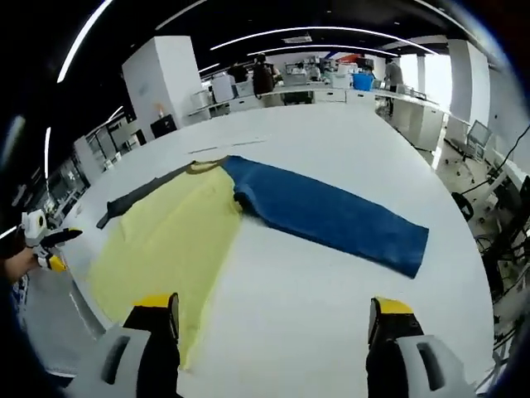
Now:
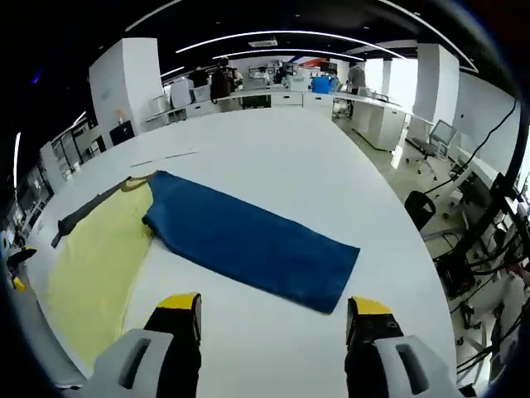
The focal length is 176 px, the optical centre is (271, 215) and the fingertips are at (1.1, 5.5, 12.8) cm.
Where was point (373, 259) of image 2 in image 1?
[433, 245]
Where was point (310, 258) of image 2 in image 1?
[393, 234]
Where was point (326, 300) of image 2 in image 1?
[410, 266]
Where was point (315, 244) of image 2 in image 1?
[395, 223]
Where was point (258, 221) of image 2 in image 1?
[347, 202]
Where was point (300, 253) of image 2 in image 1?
[385, 229]
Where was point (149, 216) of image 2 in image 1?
[245, 193]
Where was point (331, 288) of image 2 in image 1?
[412, 257]
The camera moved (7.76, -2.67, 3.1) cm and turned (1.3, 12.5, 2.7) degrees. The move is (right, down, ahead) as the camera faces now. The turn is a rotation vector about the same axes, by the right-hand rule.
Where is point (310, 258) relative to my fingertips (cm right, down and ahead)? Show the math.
Same point in image 1: (393, 234)
Lens distortion: too large to triangulate
Depth ~ 19.7 cm
Right of the camera ~ 4.6 cm
Down from the camera ~ 5.0 cm
From the fingertips = (right, down, depth) - fingertips = (4.6, 5.0, 19.7) - (1.1, 5.5, 12.8) = (3.5, -0.5, 6.9) cm
Would the fingertips close on that exact spot? no
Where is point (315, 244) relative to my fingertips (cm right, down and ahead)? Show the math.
Same point in image 1: (395, 223)
Lens distortion: too large to triangulate
Depth ~ 21.0 cm
Right of the camera ~ 5.5 cm
Down from the camera ~ 3.5 cm
From the fingertips = (right, down, depth) - fingertips = (5.5, 3.5, 21.0) - (1.1, 5.5, 12.8) = (4.4, -2.0, 8.2) cm
Would the fingertips close on that exact spot? no
